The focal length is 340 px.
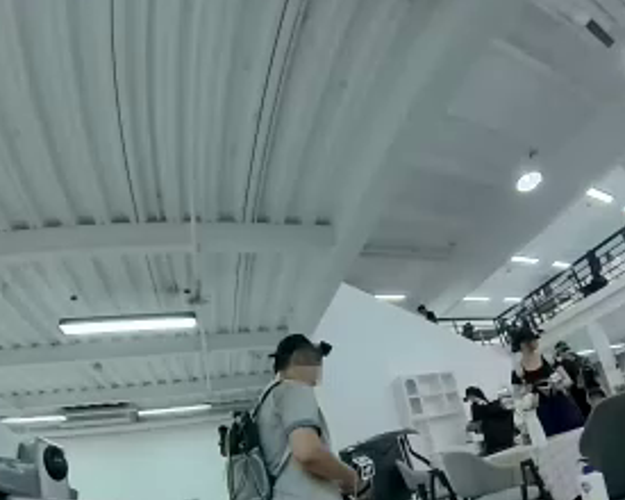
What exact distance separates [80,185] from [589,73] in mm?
6400

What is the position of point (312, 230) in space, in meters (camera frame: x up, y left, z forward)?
(0.148, 0.001, 2.702)

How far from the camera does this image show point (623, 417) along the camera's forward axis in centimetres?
86.0

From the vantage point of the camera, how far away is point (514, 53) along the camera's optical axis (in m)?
4.321

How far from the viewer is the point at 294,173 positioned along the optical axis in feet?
7.629

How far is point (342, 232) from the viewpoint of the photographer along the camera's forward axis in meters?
2.555

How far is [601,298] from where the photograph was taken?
4823 millimetres

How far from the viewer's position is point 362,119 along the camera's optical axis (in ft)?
6.704

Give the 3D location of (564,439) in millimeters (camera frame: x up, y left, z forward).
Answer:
(-1099, -1552, 1534)

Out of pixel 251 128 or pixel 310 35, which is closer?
pixel 310 35

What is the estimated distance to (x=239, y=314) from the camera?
12.196ft

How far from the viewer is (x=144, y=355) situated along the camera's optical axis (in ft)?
12.110

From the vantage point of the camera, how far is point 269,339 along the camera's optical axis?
4.085 metres

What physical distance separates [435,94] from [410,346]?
382.7 centimetres

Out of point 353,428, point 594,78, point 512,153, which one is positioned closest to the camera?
point 353,428

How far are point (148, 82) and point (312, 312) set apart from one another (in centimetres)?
241.3

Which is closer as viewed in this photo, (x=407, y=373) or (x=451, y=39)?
(x=451, y=39)

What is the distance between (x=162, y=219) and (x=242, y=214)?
547mm

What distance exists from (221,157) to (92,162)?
75.5cm

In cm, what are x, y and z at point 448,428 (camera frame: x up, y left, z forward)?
(-234.3, -180.7, 392.6)

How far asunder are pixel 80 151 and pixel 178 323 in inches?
62.49

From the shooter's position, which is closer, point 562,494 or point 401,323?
point 562,494

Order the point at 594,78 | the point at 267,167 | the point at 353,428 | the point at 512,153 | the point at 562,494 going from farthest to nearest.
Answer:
the point at 512,153 > the point at 594,78 > the point at 353,428 > the point at 267,167 > the point at 562,494
